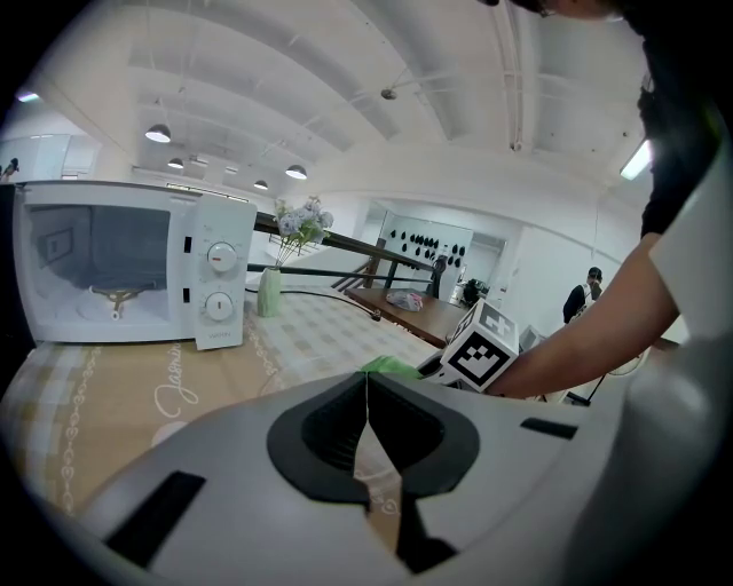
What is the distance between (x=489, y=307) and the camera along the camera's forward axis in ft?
0.645

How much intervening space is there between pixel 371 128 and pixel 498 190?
2901mm

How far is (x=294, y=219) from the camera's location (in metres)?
0.322

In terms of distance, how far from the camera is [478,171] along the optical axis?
2.315 meters

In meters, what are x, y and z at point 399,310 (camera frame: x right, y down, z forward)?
(0.181, 0.112, 0.894)

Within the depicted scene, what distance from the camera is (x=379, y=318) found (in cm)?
62.6

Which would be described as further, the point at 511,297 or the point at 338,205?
the point at 338,205

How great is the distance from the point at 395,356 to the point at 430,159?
12.409 feet

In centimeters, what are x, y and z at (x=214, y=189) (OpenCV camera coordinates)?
(-488.5, -327.0, 411.0)

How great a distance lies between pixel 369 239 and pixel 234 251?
5.311 m

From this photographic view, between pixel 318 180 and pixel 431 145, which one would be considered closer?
pixel 431 145

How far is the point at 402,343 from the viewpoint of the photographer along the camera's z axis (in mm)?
505

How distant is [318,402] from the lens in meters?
0.067

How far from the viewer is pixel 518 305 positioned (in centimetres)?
248.4

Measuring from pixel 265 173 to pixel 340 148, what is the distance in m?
3.007

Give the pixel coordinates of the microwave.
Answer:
[125,263]

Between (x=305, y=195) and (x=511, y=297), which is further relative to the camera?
(x=305, y=195)

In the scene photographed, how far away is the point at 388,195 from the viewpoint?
339.6 centimetres
